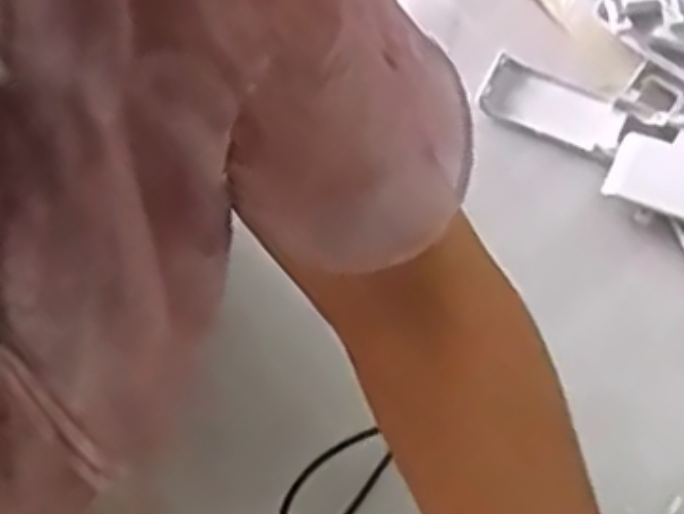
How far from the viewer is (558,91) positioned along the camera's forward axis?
0.62m

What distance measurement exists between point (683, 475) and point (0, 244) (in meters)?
0.37

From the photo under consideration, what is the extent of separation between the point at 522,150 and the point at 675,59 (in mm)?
99

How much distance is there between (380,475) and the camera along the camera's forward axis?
486 millimetres

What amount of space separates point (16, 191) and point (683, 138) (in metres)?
0.41

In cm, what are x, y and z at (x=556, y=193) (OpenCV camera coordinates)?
(12.2, -3.6, 60.4)

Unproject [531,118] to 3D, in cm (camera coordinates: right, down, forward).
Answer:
(11.1, -8.1, 62.5)

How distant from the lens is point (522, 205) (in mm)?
608

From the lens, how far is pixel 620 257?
58.2 cm

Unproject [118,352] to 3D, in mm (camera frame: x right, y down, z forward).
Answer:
(-72, 31, 353)

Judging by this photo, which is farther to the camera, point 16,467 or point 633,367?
point 633,367

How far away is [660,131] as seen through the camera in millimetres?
590

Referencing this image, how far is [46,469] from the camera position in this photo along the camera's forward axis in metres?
0.38

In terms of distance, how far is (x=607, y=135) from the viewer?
23.87 inches

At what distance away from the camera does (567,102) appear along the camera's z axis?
621 mm

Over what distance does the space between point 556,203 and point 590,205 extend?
19 mm

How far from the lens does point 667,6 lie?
614mm

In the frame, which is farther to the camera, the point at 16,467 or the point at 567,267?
the point at 567,267

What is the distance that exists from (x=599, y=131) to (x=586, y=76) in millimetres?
36

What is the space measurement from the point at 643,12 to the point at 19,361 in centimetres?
43.2
